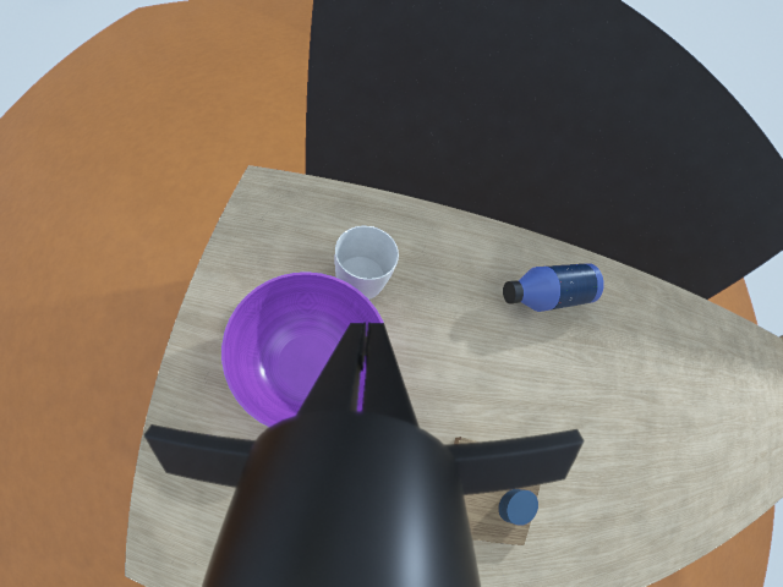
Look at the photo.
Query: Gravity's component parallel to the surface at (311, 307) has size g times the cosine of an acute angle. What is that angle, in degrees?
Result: 39 degrees.
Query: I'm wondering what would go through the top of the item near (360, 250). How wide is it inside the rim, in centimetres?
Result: 6.8 centimetres.
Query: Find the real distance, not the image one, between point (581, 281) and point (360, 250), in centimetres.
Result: 30.8 centimetres.
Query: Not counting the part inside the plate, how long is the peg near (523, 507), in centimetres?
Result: 2.0 centimetres.
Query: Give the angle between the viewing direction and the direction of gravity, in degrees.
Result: 28 degrees.
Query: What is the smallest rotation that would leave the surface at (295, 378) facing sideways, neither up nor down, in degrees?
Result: 90 degrees.
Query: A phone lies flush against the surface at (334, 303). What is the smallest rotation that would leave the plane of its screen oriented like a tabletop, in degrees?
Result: 59 degrees.
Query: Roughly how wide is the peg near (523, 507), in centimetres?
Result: 4.2 centimetres.
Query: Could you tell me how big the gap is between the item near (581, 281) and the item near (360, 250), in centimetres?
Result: 15.3 centimetres.
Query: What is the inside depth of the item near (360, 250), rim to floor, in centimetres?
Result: 5.9 centimetres.
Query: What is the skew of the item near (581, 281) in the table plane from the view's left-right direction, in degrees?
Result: 11 degrees.
